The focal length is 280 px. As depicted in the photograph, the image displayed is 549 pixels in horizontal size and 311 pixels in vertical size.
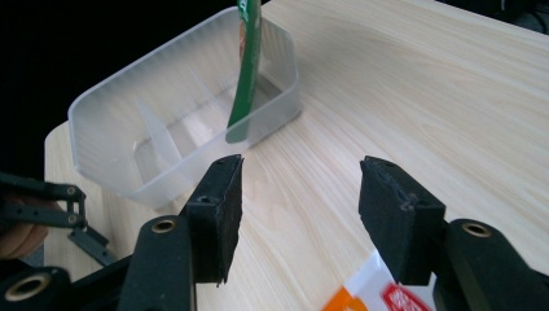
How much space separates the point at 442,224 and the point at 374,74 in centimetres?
31.4

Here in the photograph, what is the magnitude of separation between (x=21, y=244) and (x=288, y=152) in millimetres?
253

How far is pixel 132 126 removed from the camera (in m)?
0.370

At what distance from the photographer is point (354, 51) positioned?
1.258ft

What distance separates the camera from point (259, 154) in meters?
0.323

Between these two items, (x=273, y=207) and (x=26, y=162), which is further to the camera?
(x=26, y=162)

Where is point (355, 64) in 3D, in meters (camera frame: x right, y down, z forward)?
(0.106, -0.119, 0.367)

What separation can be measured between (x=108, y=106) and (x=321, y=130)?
0.849 ft

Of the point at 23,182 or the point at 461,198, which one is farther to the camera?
the point at 461,198

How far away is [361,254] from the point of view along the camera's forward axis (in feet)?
0.759

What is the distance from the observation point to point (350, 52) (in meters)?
0.383

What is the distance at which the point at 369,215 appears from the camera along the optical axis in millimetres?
93

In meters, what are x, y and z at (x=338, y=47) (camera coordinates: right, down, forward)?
(0.091, -0.153, 0.396)

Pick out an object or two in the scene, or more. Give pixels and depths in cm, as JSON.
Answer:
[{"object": "bin", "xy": [131, 130], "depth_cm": 37.2}, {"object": "divider", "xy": [159, 138], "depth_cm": 37.4}]

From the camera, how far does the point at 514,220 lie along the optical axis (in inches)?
8.46

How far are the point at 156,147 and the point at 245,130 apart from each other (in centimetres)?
13.8

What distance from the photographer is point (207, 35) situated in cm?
35.5
